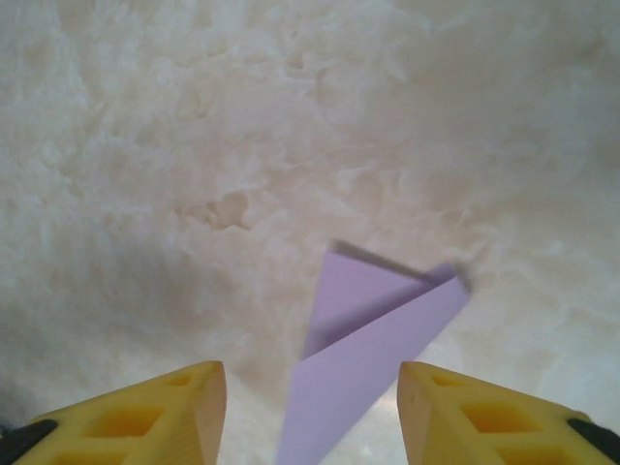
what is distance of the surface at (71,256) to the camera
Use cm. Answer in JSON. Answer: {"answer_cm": 39}
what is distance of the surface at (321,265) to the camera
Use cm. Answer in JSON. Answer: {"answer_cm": 24}
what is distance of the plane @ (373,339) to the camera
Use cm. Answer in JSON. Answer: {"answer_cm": 20}
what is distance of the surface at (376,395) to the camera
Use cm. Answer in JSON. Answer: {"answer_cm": 22}
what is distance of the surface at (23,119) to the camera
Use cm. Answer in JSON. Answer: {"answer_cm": 43}
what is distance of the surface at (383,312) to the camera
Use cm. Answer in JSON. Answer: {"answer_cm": 21}
